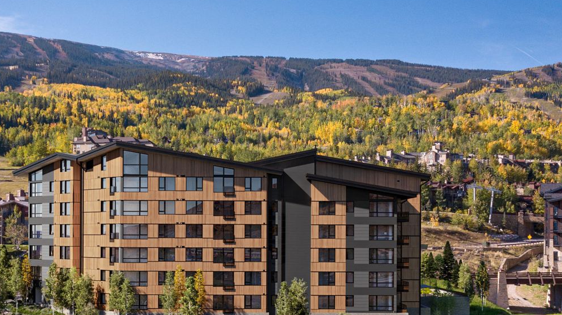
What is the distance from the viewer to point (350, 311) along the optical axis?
5779cm

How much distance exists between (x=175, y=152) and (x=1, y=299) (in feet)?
65.6

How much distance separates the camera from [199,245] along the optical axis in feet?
190

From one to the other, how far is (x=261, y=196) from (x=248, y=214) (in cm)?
207

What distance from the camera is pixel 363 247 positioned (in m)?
58.4

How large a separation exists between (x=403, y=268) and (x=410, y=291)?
2.24 meters

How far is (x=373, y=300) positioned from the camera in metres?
58.0

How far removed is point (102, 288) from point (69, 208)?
9.26m

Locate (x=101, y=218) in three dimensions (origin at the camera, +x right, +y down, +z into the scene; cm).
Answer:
(-1705, 576, 5946)

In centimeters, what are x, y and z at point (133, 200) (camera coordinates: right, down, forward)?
(-1361, 395, 5812)

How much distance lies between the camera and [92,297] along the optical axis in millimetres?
57093

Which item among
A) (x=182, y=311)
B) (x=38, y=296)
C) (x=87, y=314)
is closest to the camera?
(x=87, y=314)

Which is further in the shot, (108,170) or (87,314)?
(108,170)

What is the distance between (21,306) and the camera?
6327 centimetres

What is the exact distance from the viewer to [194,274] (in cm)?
5775

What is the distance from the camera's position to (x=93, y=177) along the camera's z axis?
61.0 metres

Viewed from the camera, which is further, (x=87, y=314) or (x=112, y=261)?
(x=112, y=261)

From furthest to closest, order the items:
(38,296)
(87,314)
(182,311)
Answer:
(38,296) > (182,311) > (87,314)

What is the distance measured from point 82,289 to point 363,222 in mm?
26094

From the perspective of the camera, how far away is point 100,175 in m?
60.1

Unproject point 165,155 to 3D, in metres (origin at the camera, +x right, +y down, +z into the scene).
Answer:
(-10.58, -0.13, 57.96)

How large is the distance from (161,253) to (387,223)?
20832 millimetres
